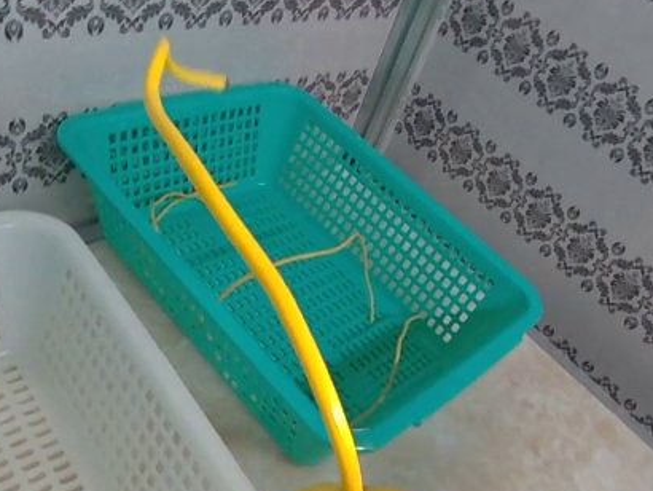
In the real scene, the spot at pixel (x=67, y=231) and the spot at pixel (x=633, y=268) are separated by 53 centimeters, point to point.
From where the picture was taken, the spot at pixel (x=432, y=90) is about 74 centimeters away.
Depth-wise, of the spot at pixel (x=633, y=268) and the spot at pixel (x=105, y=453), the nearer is the spot at pixel (x=105, y=453).
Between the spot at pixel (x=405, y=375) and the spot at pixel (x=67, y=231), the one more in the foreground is the spot at pixel (x=67, y=231).
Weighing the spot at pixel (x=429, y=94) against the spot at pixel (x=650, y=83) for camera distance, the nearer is the spot at pixel (x=650, y=83).
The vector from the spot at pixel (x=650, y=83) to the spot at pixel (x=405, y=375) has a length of 35 centimeters.
